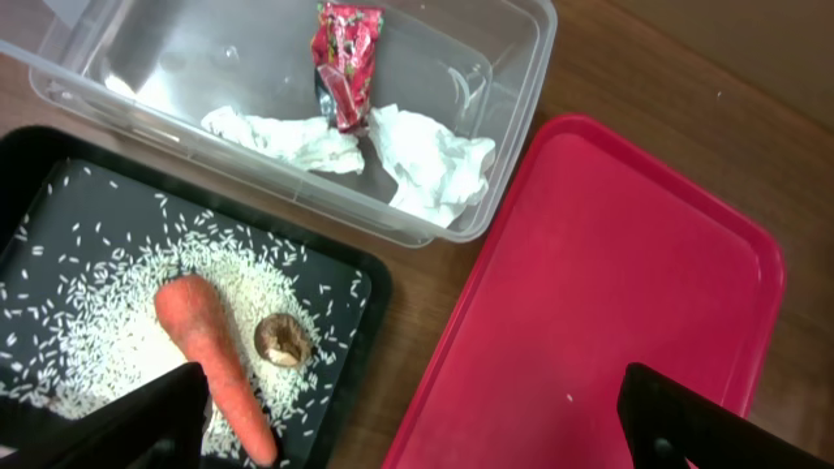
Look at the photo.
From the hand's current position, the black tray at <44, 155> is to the left.
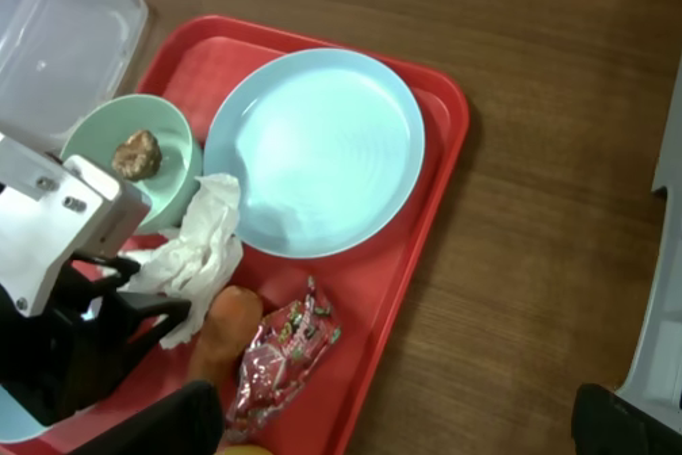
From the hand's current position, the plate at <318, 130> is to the left.
